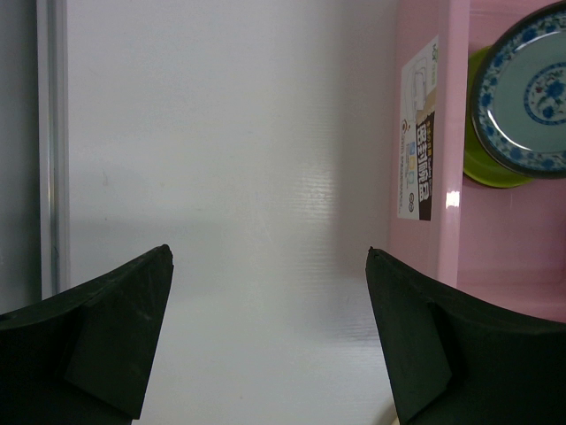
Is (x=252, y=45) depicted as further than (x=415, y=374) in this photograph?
Yes

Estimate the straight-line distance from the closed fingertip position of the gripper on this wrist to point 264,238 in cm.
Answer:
21.6

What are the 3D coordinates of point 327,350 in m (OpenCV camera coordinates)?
(0.045, 0.150, 0.379)

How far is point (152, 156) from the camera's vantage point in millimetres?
347

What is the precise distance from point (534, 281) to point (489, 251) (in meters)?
0.070

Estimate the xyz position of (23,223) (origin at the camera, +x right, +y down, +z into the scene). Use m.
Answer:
(-0.270, 0.011, 0.352)

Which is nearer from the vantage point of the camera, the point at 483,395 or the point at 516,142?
the point at 483,395

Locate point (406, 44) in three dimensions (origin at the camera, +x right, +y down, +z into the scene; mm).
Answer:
(118, -165, 339)

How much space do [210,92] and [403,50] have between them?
199 mm

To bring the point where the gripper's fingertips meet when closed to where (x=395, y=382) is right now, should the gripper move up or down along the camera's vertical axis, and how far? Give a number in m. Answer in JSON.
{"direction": "down", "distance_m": 0.038}

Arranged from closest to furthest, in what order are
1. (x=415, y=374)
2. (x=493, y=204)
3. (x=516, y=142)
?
(x=415, y=374)
(x=516, y=142)
(x=493, y=204)

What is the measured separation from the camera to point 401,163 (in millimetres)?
339

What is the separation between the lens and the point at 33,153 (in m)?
0.346

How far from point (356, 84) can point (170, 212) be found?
237 millimetres

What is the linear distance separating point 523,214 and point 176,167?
393mm

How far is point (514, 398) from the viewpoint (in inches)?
2.40

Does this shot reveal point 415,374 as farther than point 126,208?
No

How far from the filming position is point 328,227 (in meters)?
0.372

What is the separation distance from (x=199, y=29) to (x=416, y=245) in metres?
0.297

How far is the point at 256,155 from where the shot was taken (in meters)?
0.360

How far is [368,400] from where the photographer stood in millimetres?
388

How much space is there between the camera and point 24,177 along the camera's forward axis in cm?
34.8

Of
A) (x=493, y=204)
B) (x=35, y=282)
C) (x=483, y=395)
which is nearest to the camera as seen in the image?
(x=483, y=395)

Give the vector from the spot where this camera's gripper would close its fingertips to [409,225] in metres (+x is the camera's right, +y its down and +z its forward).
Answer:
(0.121, -0.007, 0.172)

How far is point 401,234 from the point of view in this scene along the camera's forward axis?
13.41 inches

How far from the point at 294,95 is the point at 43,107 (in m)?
0.252

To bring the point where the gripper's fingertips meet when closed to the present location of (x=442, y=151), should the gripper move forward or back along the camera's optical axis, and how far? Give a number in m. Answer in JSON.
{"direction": "forward", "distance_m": 0.088}
